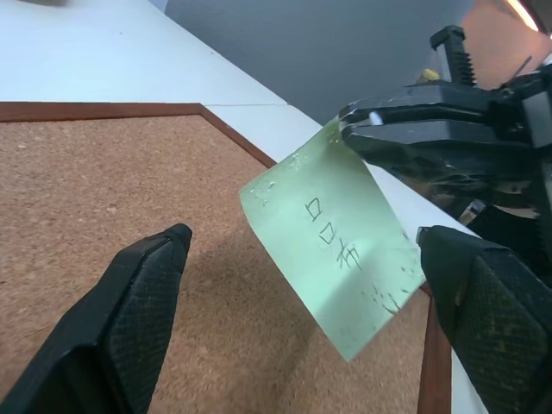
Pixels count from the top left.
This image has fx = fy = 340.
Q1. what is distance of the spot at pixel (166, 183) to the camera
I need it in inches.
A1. Roughly 8.3 inches

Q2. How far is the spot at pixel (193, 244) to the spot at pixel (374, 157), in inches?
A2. Roughly 4.3 inches

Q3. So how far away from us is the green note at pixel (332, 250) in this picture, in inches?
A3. Roughly 4.7 inches

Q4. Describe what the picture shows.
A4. Seen from a wrist or gripper camera, a second black gripper holds a light green slip of paper with dark handwritten marks above a wood-framed cork board on a white surface.

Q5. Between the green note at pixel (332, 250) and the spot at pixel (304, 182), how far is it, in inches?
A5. Roughly 1.1 inches

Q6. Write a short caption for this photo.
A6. A black robotic gripper holds a pale green note with handwriting over a cork board.

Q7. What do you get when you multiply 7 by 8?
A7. Multiplying 7 by 8 gives 56.

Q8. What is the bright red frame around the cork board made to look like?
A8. The frame is brown, like wood.

